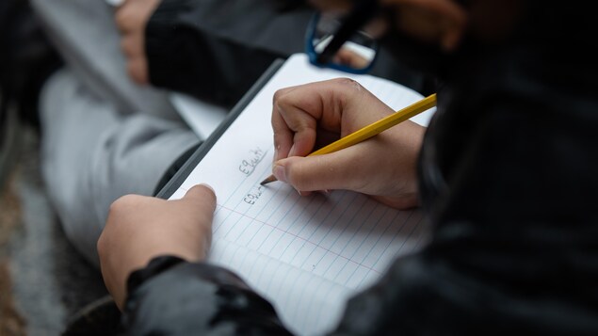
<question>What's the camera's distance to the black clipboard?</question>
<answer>About 0.767 meters</answer>
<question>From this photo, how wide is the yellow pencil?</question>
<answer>About 0.008 meters</answer>
